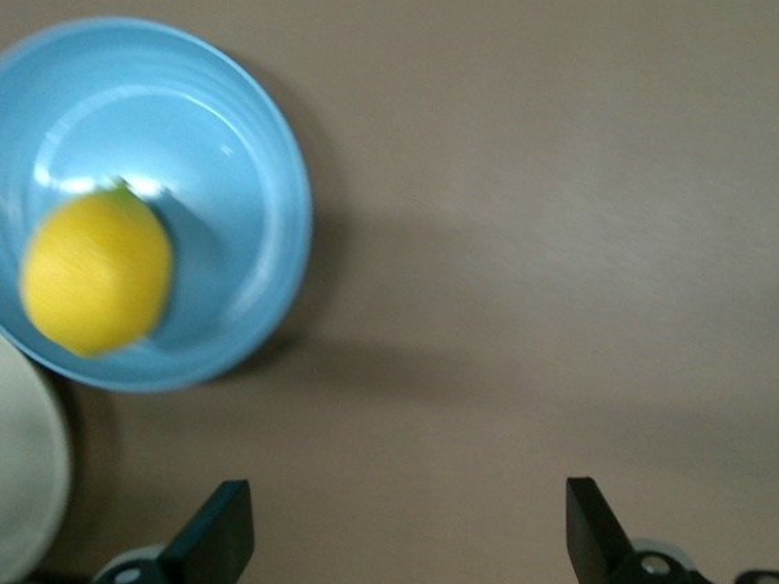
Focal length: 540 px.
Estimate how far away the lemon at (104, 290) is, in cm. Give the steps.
Actual span ≈ 7.6 cm
Edge pixels: (62, 205), (130, 342)
Apparent span = √((130 - 62)² + (342 - 205)²) = 153 px
Depth = focal length × actual span / apparent span = 540 × 7.6 / 153 = 26.8 cm
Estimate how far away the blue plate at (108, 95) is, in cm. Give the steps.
Actual span ≈ 20.0 cm
Edge pixels: (156, 24), (156, 390)
Apparent span = 390 - 24 = 366 px
Depth = focal length × actual span / apparent span = 540 × 20.0 / 366 = 29.5 cm
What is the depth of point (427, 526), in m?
0.327
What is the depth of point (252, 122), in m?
0.295
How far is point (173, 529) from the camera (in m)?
0.331
